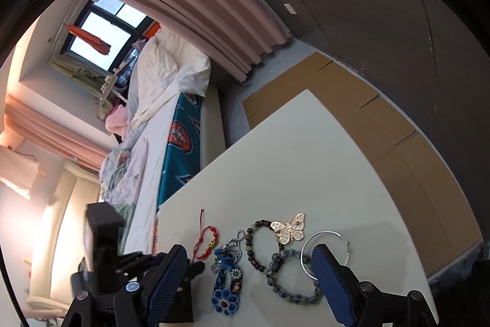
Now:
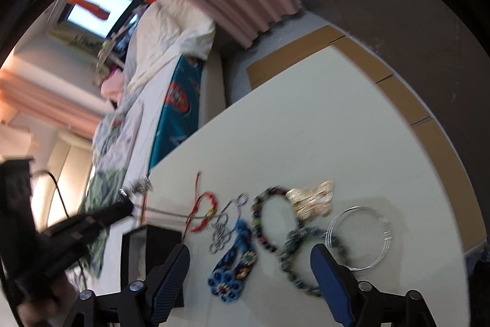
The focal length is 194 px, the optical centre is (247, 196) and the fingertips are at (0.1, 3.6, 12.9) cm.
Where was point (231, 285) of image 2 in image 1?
[230, 299]
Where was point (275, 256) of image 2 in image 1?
[263, 274]
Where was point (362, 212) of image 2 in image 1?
[328, 236]
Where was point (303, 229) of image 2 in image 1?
[283, 251]
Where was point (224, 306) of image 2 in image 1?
[226, 318]
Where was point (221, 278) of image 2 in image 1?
[221, 295]
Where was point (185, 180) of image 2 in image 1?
[191, 216]
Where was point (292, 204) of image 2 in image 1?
[275, 232]
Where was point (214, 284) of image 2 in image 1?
[216, 302]
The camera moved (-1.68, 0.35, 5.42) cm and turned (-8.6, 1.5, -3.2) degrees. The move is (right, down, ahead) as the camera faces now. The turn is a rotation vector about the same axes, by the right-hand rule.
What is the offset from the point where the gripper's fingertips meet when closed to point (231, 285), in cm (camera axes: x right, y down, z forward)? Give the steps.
Same point in image 1: (230, 299)
Lens distortion: too large to triangulate
Depth by eye ~ 18.6 cm
Right of the camera ~ -1.7 cm
Down from the camera ~ 9.3 cm
From the fingertips = (right, down, depth) - fingertips = (-1.7, 9.3, 18.6) - (0.1, 3.6, 12.9) = (-1.8, 5.7, 5.7) cm
Between the fingers? no
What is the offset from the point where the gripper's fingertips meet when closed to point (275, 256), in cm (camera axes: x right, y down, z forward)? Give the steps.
Same point in image 1: (263, 274)
Lens distortion: small
Corrected for the turn = (263, 274) rotated by (8.6, -1.5, 3.2) degrees = (254, 242)
Parallax in x = 254 - 275 = -21 px
Pixels from centre = 254 - 247 = 7 px
Depth = (focal length * move right - pixels from centre * move ahead) / parallax = (194 * (-1.68) - 7 * 5.42) / (-21) = (-325.92 - 37.94) / (-21) = -363.86 / (-21) = 17.3 cm
Right of the camera ~ 2.5 cm
Down from the camera ~ 5.6 cm
From the fingertips = (right, down, depth) - fingertips = (2.5, 5.6, 17.3) - (0.1, 3.6, 12.9) = (2.4, 2.0, 4.4) cm
Between the fingers? no
